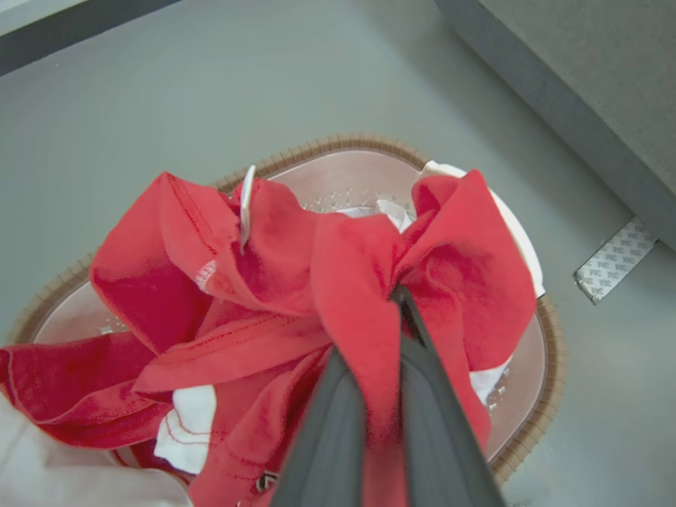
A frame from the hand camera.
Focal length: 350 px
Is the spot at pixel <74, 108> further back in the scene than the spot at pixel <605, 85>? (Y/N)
Y

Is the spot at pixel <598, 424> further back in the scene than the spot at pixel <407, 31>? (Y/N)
N

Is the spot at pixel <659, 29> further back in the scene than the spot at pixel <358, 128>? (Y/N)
N

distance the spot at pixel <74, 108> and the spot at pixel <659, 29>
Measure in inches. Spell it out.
Twenty-five inches

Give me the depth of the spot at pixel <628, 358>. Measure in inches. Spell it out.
Thirteen inches

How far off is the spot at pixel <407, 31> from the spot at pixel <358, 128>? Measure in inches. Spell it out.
Eight inches

